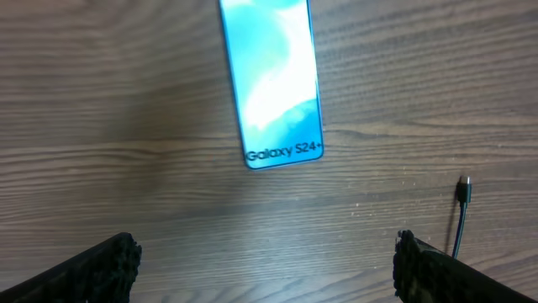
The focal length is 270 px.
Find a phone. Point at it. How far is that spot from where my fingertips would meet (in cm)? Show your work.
Where the fingertips would meet: at (267, 248), depth ≈ 9.5 cm
Phone: at (267, 25), depth ≈ 22.9 cm
Forward = object depth - fingertip depth = 22.9 - 9.5 = 13.4 cm
Right of the fingertips ≈ -0.1 cm
Down from the fingertips ≈ -14.0 cm
Straight-line distance = sqrt(forward^2 + right^2 + down^2) = sqrt(13.4^2 + (-0.1)^2 + (-14.0)^2) = 19.4 cm
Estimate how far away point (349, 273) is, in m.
0.298
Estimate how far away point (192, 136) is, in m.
0.249
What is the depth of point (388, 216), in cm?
29.0
